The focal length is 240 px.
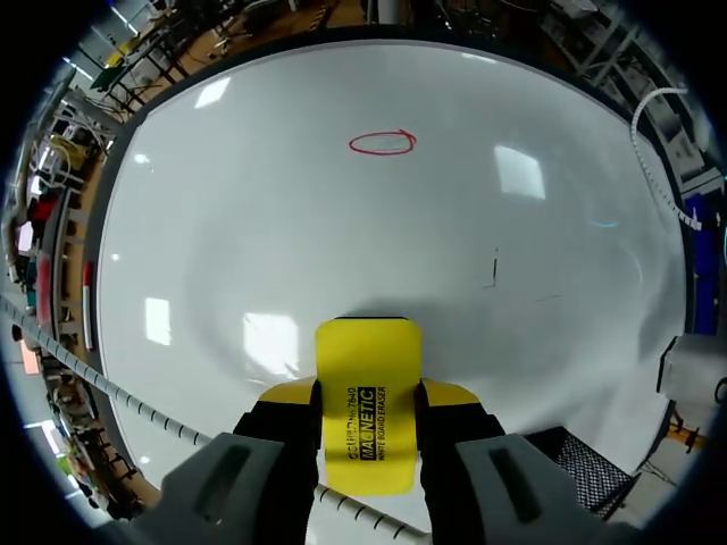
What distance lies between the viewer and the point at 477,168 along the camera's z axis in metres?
0.138

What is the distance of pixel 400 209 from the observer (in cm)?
13.9

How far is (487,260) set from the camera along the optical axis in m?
0.133

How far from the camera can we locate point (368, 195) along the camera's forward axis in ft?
0.464

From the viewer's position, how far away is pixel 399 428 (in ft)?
0.299

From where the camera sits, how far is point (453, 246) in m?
0.135

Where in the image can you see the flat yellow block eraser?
(368, 382)

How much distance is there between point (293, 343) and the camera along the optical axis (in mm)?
137

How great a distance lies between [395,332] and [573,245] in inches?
5.92

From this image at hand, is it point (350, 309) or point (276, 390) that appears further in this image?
point (350, 309)

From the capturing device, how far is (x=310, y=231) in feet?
0.466

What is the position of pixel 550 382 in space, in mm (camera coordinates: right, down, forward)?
(129, 75, 123)

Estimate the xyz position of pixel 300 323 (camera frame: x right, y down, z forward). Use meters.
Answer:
(-0.041, 0.027, 0.138)

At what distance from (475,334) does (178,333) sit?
0.218m

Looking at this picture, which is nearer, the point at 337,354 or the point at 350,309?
the point at 337,354

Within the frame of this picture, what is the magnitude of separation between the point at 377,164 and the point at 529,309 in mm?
137

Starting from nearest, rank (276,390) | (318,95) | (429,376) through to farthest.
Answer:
1. (276,390)
2. (429,376)
3. (318,95)

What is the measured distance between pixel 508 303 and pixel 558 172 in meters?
0.121
